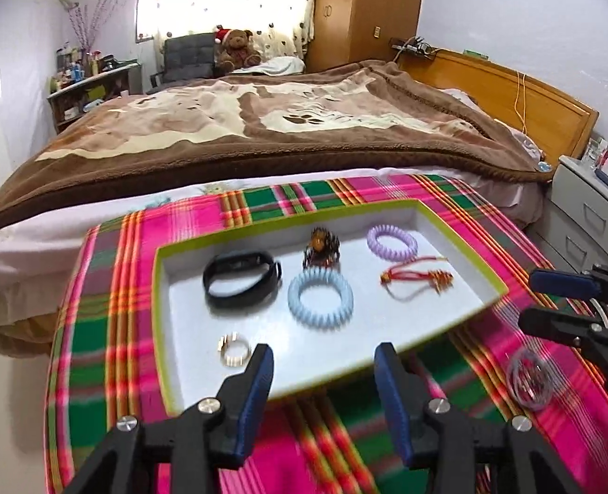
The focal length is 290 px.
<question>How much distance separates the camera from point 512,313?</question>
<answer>22.8cm</answer>
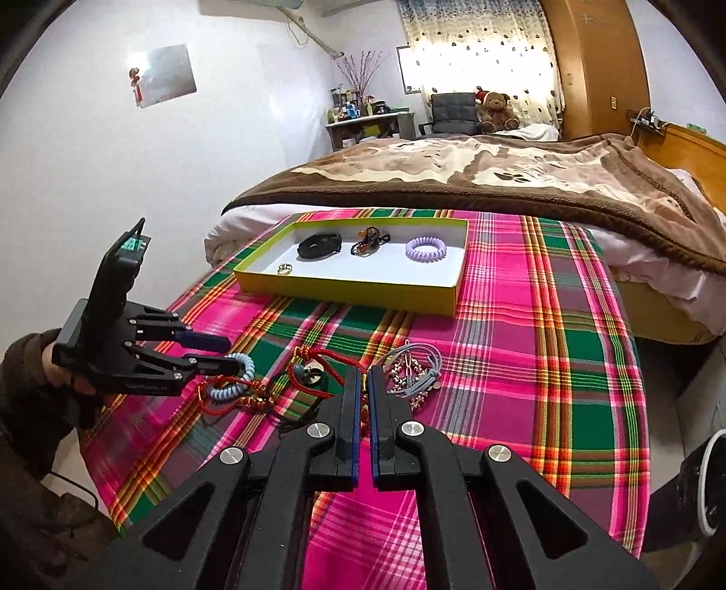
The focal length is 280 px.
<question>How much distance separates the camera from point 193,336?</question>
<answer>23.9cm</answer>
